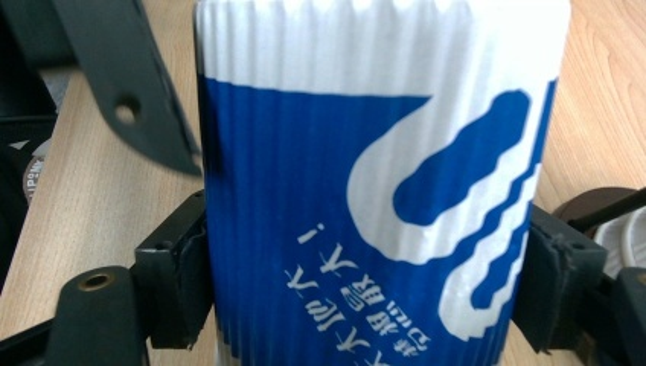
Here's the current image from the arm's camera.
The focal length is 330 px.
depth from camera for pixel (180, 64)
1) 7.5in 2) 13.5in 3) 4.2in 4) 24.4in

1

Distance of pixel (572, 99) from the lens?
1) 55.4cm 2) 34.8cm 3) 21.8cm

3

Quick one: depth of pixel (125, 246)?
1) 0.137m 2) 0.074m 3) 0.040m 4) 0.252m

1

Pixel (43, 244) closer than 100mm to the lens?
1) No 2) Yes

1

